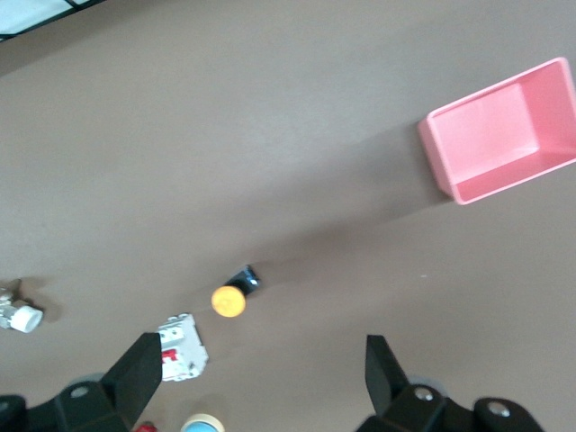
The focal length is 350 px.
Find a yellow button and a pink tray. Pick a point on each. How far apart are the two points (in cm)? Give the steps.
Yellow button: pixel (229, 301), depth ≈ 41.2 cm
Pink tray: pixel (505, 135), depth ≈ 43.1 cm
Gap across the image ≈ 39.6 cm
Depth gap = 43.1 − 41.2 = 1.9 cm
Distance = √(gap across the image² + depth gap²) = √(39.6² + 1.9²) = 39.6 cm
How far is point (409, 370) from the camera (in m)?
0.493
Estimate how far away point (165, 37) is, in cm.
43.9
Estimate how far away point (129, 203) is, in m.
0.479
